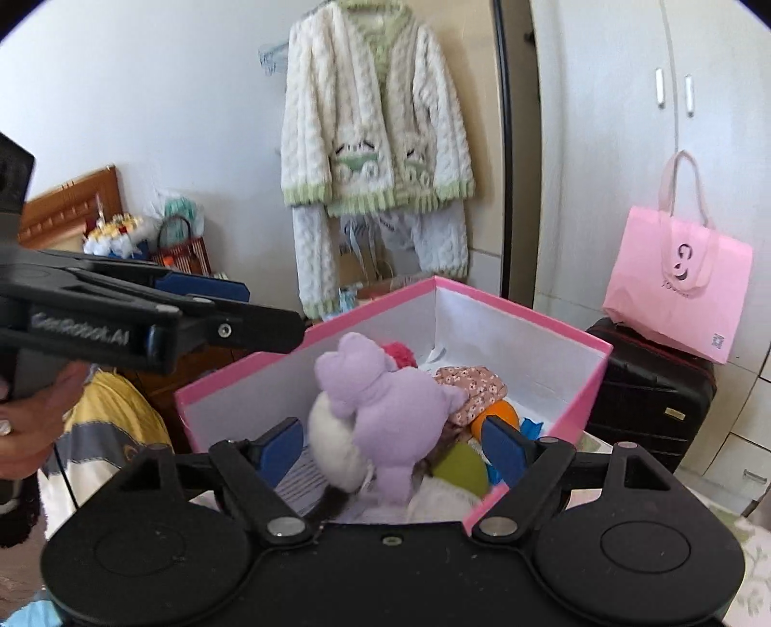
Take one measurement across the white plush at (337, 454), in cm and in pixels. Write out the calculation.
Actual span ≈ 7.9 cm
Endpoints: (314, 402), (355, 492)
Span in the image = √((355 - 314)² + (492 - 402)²) = 99 px
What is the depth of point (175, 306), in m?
0.10
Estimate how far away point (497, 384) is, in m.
0.30
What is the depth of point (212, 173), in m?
1.15
